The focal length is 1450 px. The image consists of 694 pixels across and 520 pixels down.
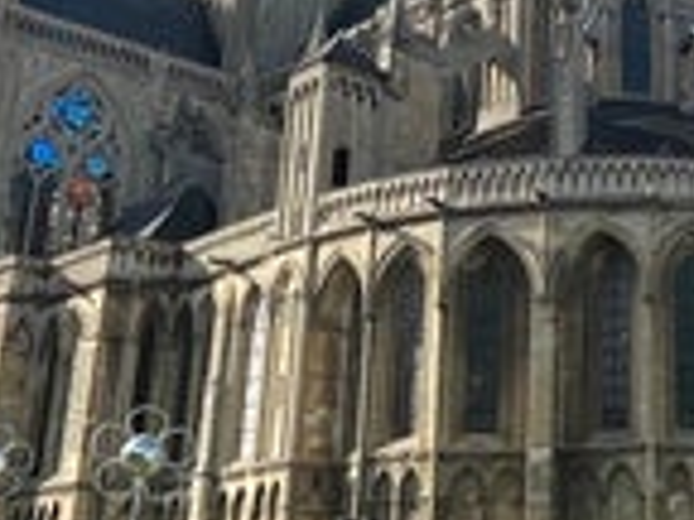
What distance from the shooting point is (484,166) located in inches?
1201

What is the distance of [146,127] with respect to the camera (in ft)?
159

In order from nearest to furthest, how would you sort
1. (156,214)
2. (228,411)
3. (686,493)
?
(686,493), (228,411), (156,214)

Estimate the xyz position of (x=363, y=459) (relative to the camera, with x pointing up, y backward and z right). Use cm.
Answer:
(-398, -3014, 55)

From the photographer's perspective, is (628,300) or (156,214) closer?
(628,300)

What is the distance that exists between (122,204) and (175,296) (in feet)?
31.0

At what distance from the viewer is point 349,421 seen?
31465mm

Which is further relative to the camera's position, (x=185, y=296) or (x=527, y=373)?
(x=185, y=296)

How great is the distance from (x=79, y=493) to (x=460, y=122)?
13519mm

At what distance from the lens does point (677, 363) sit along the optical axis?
29130 millimetres

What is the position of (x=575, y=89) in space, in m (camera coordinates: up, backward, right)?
(3.84, -32.23, 5.26)

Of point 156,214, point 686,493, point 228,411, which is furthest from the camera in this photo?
point 156,214

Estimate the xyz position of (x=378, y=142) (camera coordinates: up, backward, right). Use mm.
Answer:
(2834, -35012, 928)

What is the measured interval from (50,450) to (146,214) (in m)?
7.60

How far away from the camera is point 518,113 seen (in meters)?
38.4

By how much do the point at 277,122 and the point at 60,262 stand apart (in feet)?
28.5

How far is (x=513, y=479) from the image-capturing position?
28.7 metres

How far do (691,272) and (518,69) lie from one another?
11.6m

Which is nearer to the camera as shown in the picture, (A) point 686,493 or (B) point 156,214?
(A) point 686,493

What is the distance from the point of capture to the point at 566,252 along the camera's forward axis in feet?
96.4

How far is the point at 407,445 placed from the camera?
29.8 meters

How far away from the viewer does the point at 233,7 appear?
52.8 metres

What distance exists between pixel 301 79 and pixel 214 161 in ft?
47.7
